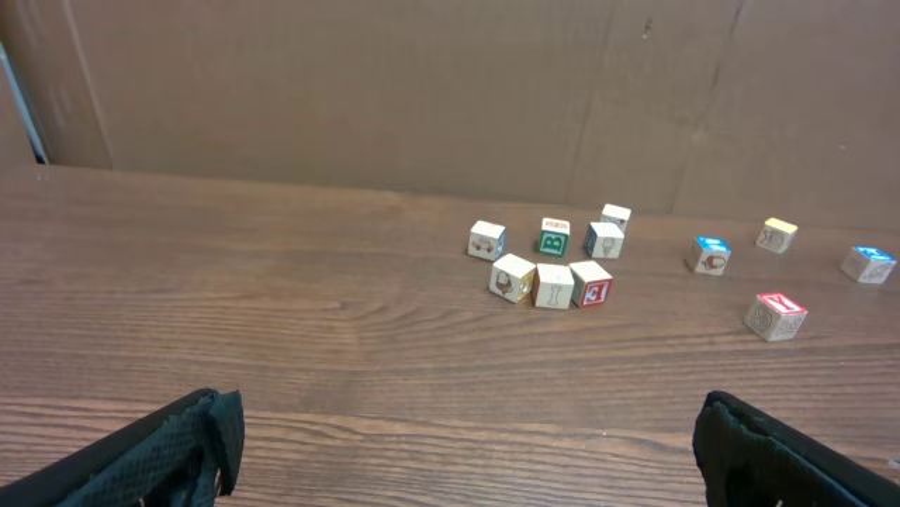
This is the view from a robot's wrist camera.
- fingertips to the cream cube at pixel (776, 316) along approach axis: 26 centimetres.
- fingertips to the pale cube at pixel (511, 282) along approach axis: 28 centimetres.
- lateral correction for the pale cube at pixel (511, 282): Right.
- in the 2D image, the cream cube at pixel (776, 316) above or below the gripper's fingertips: Above.
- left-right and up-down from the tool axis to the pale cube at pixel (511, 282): Right: 5 centimetres, then down: 13 centimetres.
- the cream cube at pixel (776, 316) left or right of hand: Right.
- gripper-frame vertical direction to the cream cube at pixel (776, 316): Down.
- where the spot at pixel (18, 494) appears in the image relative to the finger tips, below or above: Below.
